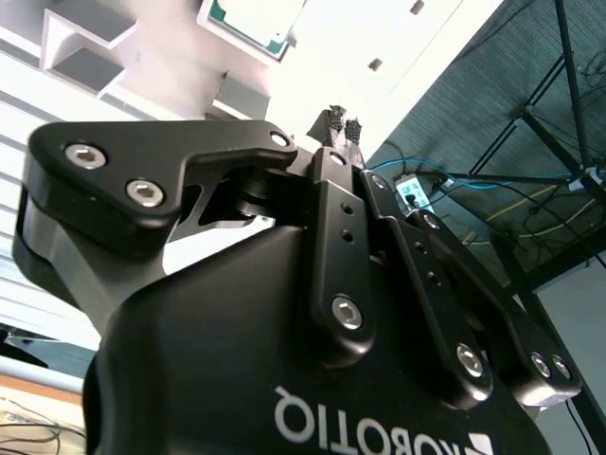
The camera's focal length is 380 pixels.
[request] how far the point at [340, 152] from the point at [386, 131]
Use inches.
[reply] About 6.0 inches
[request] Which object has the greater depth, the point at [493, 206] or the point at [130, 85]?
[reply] The point at [493, 206]
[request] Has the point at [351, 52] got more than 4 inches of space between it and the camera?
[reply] Yes
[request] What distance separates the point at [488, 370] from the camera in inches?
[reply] About 3.1 inches
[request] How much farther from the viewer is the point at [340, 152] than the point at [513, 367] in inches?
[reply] About 1.6 inches
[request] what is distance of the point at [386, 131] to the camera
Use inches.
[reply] About 10.8 inches
